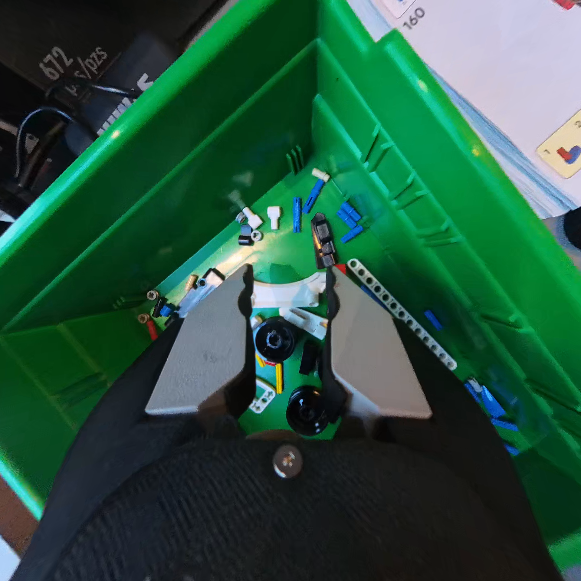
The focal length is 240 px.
Q1. closest to cam between the black box at (62, 47) and the green bin at (188, 157)?
A1. green bin

Q2. Is the distance from the camera to the black wheel hub at (275, 341) smaller than the distance from the camera to pixel (114, 249)?
A2. No

Q3. Can you estimate how far the black box at (62, 47) is from the green bin at (188, 157)? In mm, please. Just the number.
A3. 109

Q4. Estimate how far from the lens pixel (450, 176) is. In mm, please. Just the number.
A4. 82

Q5. What is the direct line distance between pixel (114, 249) and the black wheel hub at (275, 341)? In mm, please. Just the number.
A5. 110

Q6. If you measured from the camera, would pixel (164, 94) or pixel (20, 454) be closer?
A6. pixel (164, 94)

Q7. How far from pixel (164, 94) is pixel (279, 158)? In mm, please. Just the number.
A7. 78

